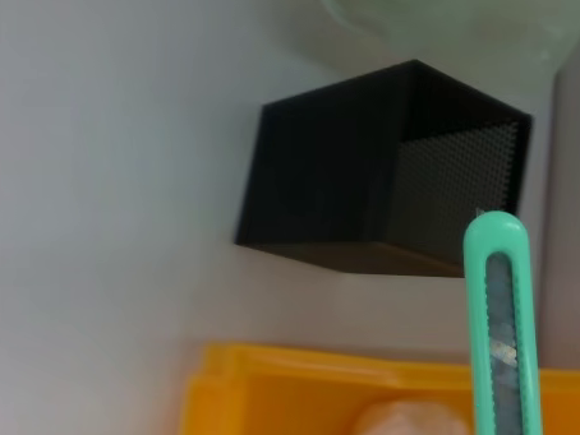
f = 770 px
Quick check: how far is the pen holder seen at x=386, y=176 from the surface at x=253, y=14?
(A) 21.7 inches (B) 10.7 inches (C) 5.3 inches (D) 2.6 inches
(C)
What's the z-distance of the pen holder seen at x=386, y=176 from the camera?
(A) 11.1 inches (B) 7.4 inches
(A)
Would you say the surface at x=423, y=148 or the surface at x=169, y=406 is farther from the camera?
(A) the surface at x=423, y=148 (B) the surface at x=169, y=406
(B)
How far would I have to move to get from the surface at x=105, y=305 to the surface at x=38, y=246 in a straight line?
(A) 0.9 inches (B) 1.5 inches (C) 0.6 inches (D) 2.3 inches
(B)
